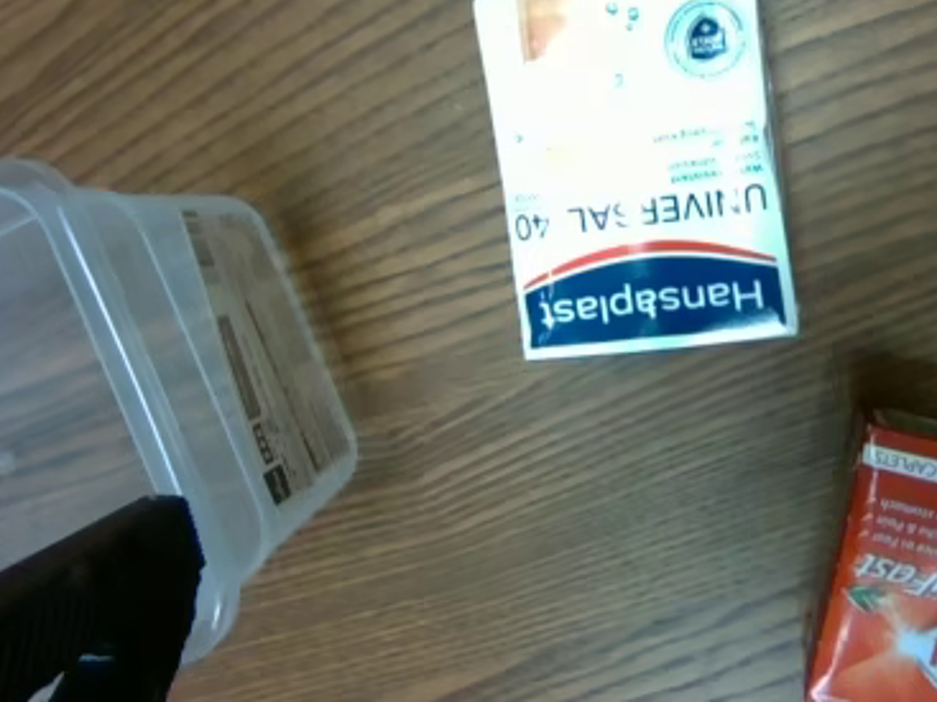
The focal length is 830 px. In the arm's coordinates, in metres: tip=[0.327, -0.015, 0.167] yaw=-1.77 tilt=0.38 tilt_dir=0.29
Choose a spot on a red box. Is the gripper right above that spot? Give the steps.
Red box: at (907, 649)
Going straight down, the gripper lands at: (673, 316)
Gap right in the image ≈ 0.069 m
Gap up in the image ≈ -0.094 m
Image right, in the arm's axes = (cos(yaw), sin(yaw)) = (cos(-1.77), sin(-1.77)) = (-0.198, -0.980)
Image up, in the arm's axes = (-sin(yaw), cos(yaw)) = (0.980, -0.198)
Move = gap right · image right + gap up · image up = 0.069 · (-0.198, -0.980) + (-0.094) · (0.980, -0.198) = (-0.106, -0.049) m
New position = tip + move = (0.327, -0.015) + (-0.106, -0.049) = (0.221, -0.064) m
Length of the move = √((-0.106)² + (-0.049)²) = 0.117 m
Lined up (within 0.02 m)? 0.117 ≥ 0.02, so no
